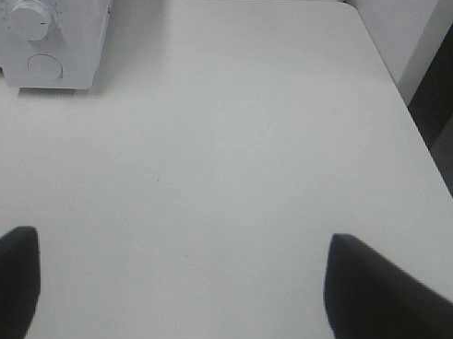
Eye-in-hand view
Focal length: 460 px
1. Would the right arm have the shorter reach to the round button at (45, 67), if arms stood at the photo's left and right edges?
no
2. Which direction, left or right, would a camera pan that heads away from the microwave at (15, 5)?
right
